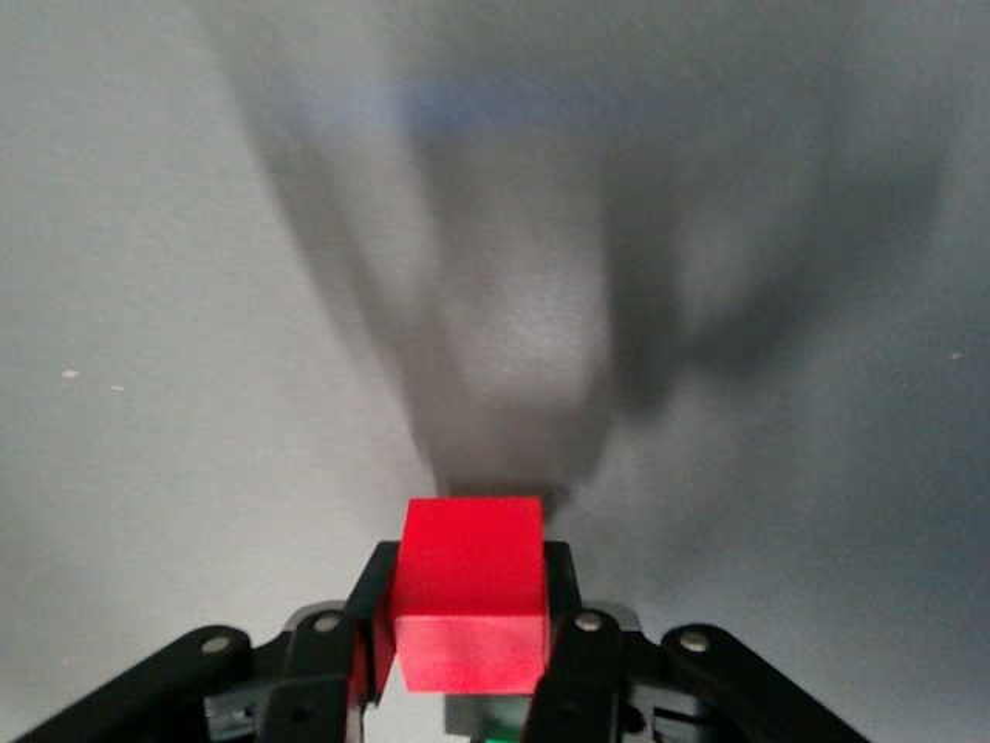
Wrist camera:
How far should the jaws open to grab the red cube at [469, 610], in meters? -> 0.03 m
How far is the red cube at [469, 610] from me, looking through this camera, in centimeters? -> 13 cm
